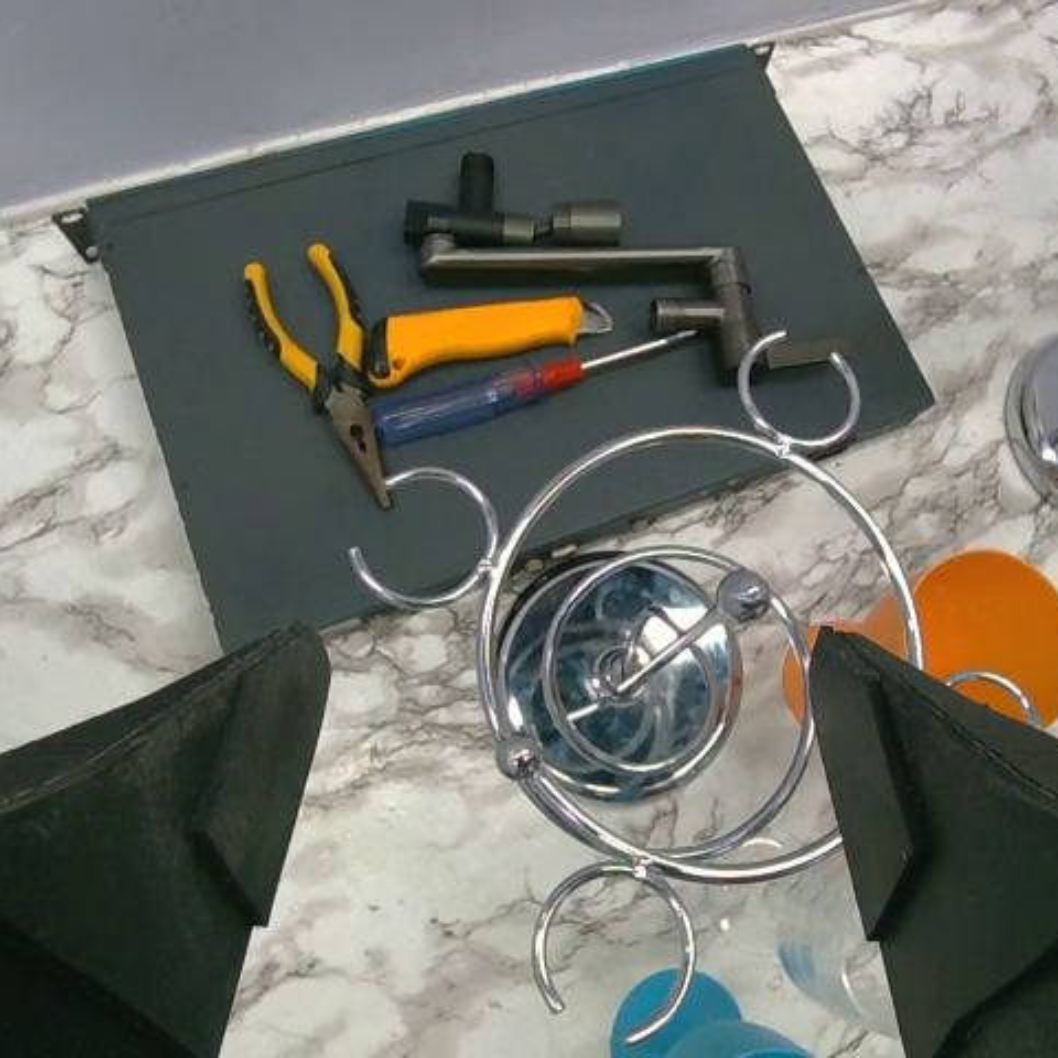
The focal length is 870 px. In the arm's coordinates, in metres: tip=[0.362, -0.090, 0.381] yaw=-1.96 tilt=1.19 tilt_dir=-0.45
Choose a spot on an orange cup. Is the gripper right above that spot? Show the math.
Orange cup: pixel (997, 618)
Going straight down, the gripper lands at: (503, 768)
Gap right in the image: about 0.230 m
Gap up in the image: about 0.063 m
Image right, in the arm's axes = (cos(yaw), sin(yaw)) = (cos(-1.96), sin(-1.96)) = (-0.379, -0.925)
Image up, in the arm's axes = (-sin(yaw), cos(yaw)) = (0.925, -0.379)
Move = gap right * image right + gap up * image up = 0.230 * (-0.379, -0.925) + 0.063 * (0.925, -0.379) = (-0.029, -0.237) m
Target = tip + move = (0.362, -0.090) + (-0.029, -0.237) = (0.333, -0.327) m
Distance to move = sqrt((-0.029)^2 + (-0.237)^2) = 0.239 m
Lined up (within 0.02 m)? 0.239 >= 0.02, so no
